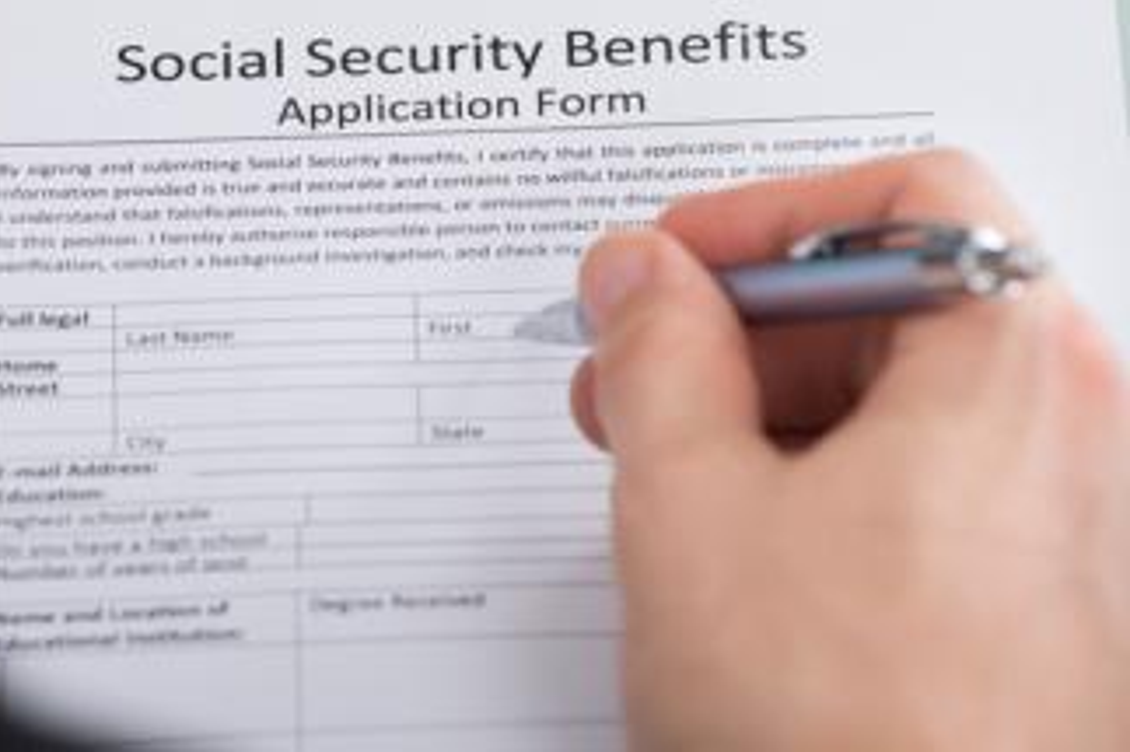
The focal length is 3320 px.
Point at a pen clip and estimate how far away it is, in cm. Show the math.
Location: (939, 250)
Edges: (792, 246), (1047, 267)
Size in the image = √((1047 - 792)² + (267 - 246)²) = 256 px
True size ≈ 3.7 cm
Distance = focal length × true size / size in the image = 3320 × 3.7 / 256 = 48.0 cm
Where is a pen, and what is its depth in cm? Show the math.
Location: (844, 278)
Edges: (516, 334), (1040, 257)
Size in the image = √((1040 - 516)² + (334 - 257)²) = 530 px
True size ≈ 7.8 cm
Distance = focal length × true size / size in the image = 3320 × 7.8 / 530 = 48.9 cm
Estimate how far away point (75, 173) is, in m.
0.585
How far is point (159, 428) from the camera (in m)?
0.565
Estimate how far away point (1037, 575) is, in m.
0.474
